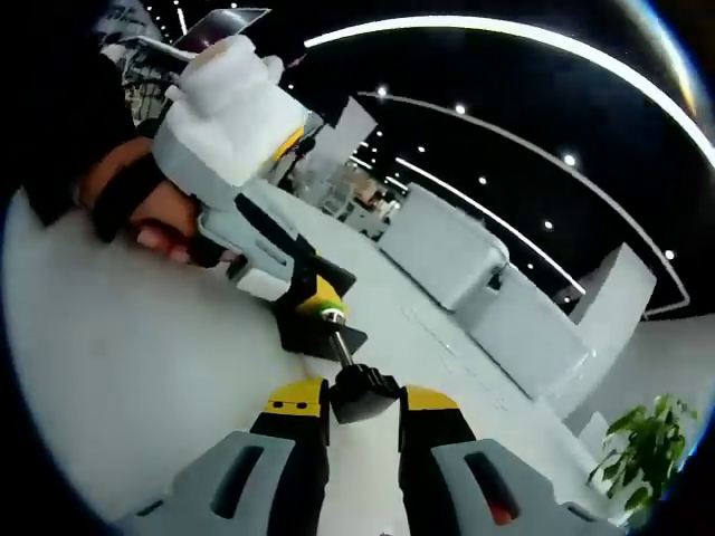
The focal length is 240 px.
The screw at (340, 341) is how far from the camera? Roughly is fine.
About 13 centimeters

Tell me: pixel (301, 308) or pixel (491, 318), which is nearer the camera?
Pixel (301, 308)

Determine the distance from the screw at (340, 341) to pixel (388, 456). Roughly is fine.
About 8 centimeters

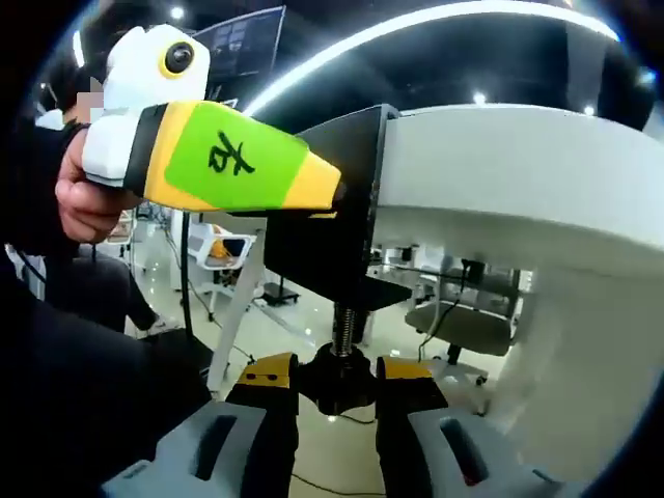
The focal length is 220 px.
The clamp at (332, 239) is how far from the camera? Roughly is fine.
About 6 centimeters

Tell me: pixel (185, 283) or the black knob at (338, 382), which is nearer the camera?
The black knob at (338, 382)

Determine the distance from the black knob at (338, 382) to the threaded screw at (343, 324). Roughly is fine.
About 3 centimeters

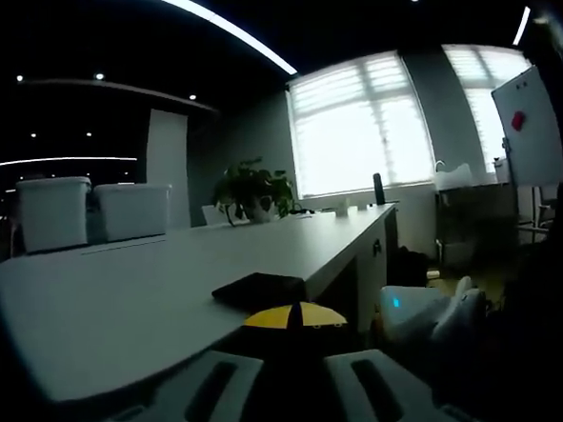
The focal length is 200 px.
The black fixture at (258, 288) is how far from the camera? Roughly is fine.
About 14 centimeters

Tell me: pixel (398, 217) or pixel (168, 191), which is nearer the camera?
Pixel (168, 191)

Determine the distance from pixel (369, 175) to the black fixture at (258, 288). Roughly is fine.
About 226 centimeters

